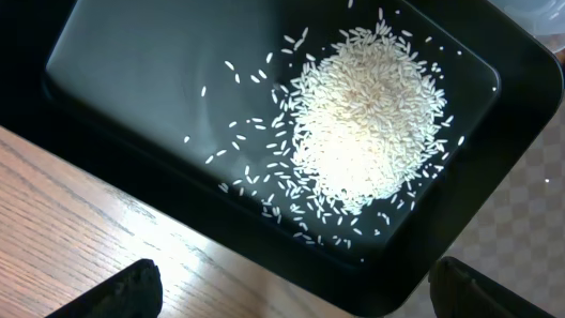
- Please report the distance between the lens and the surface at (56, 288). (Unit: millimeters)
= 252
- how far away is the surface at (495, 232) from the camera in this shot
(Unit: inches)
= 10
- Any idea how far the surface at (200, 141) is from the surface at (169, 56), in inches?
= 2
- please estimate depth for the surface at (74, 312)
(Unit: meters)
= 0.07
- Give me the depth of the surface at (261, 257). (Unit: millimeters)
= 210
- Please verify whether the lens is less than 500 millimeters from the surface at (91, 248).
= Yes.
